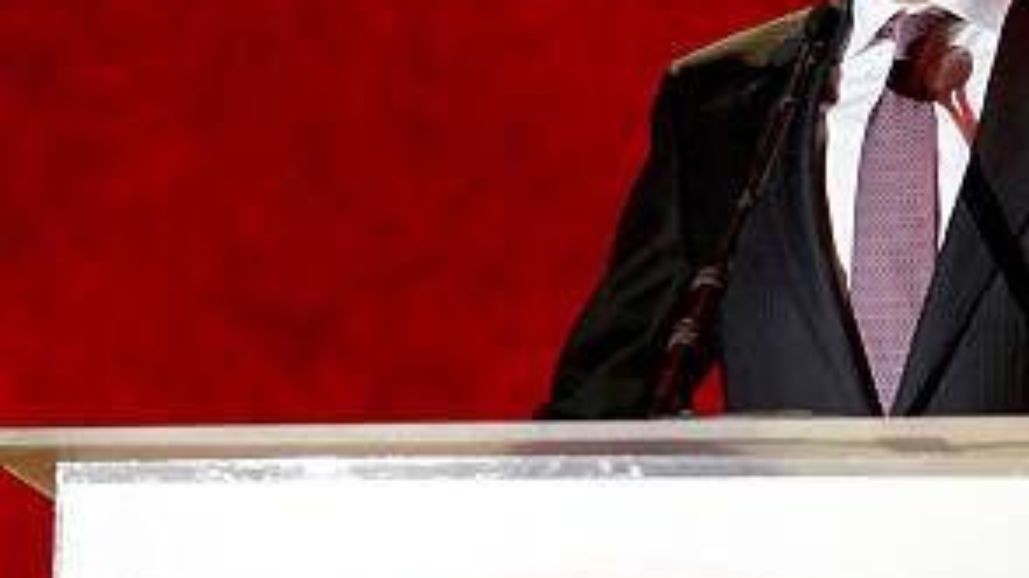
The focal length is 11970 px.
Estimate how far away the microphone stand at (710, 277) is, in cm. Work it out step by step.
Edges: (820, 39), (663, 414)
Actual size ≈ 26.0 cm
Apparent size = √((820 − 663)² + (414 − 39)²) = 407 px
Distance from the camera = focal length × actual size ÷ apparent size = 11970 × 26.0 ÷ 407 = 764.7 cm
